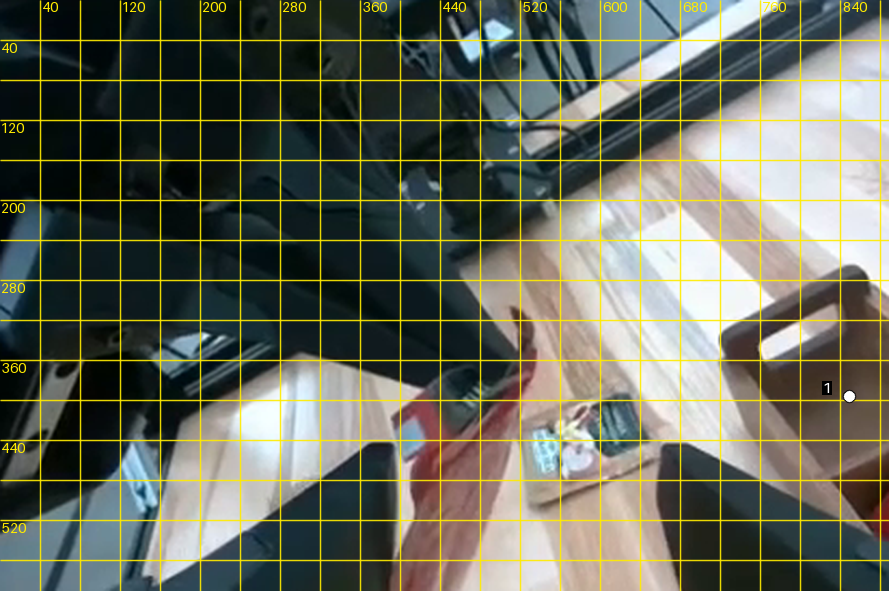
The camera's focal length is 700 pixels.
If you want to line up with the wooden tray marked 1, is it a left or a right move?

Right.

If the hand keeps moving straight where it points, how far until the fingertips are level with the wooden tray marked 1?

21.1 cm.

